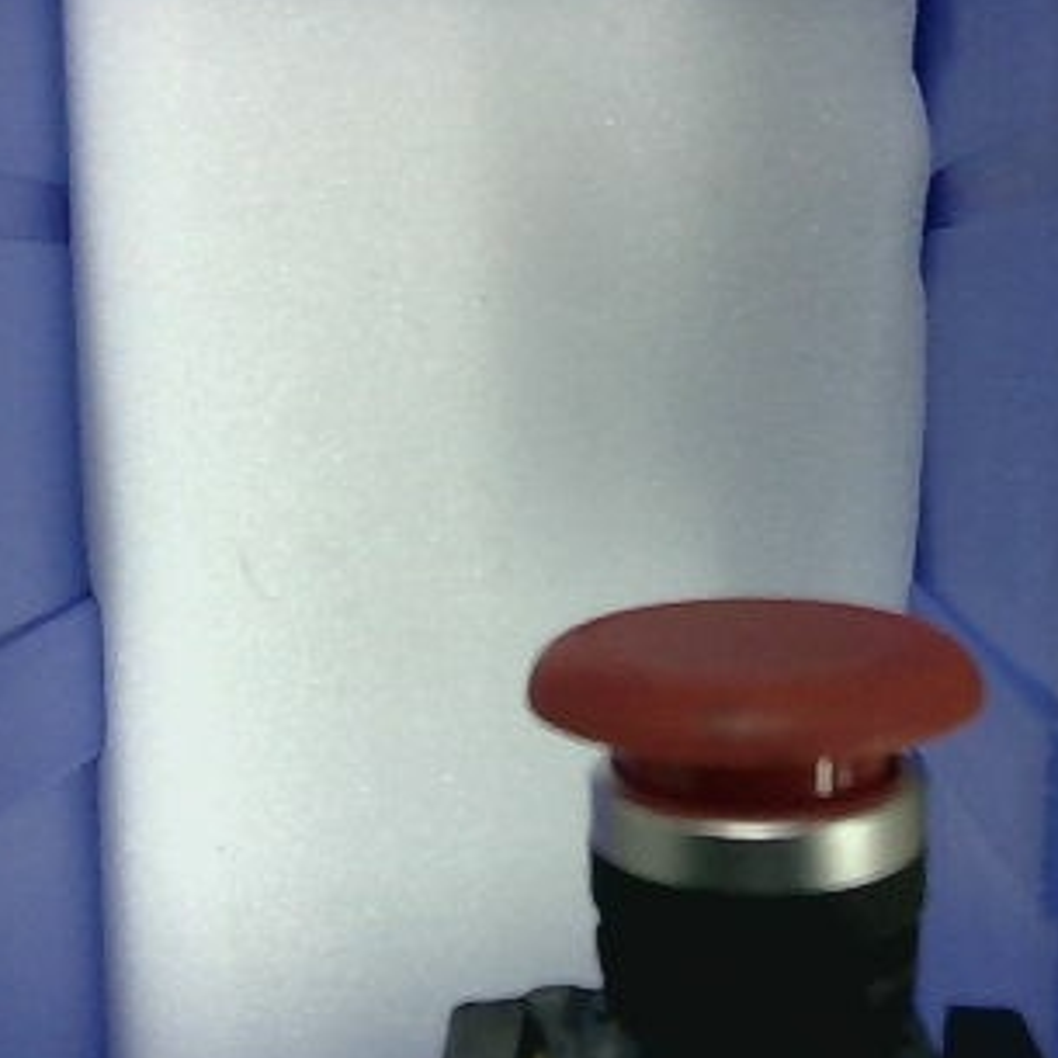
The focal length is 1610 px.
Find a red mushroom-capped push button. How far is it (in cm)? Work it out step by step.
Position in the image: (744, 705)
Endpoints: (532, 704), (979, 704)
Apparent span = 979 − 532 = 447 px
True span ≈ 4.1 cm
Distance = focal length × true span ÷ apparent span = 1610 × 4.1 ÷ 447 = 14.8 cm
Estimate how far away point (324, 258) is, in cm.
32.3
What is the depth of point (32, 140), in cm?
30.5
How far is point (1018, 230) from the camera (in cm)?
25.8
